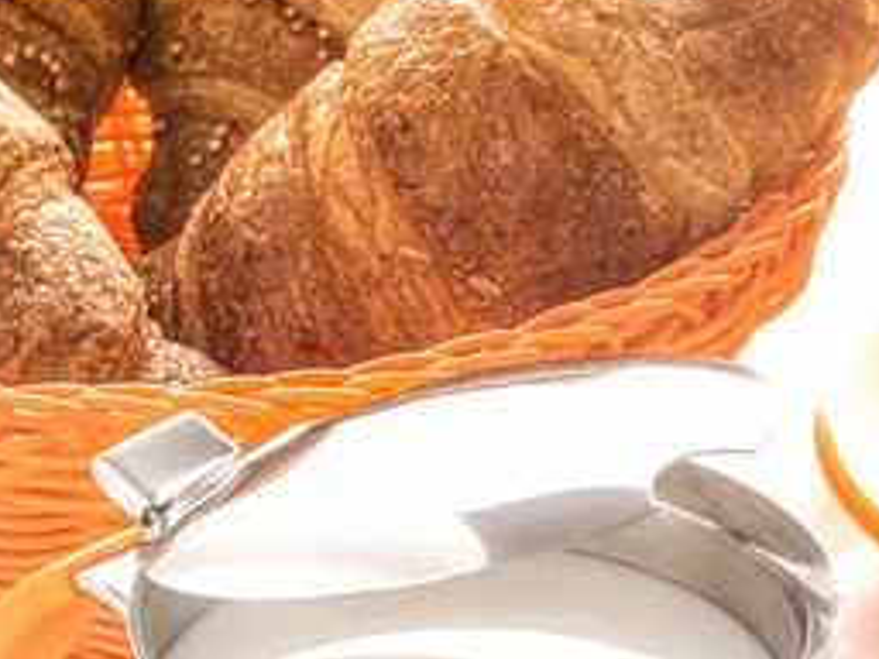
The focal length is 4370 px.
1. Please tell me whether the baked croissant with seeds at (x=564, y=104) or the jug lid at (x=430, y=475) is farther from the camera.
baked croissant with seeds
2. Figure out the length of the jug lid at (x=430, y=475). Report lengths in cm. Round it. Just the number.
8
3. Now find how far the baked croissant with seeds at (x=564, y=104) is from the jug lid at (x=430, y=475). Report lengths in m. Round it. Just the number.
0.15
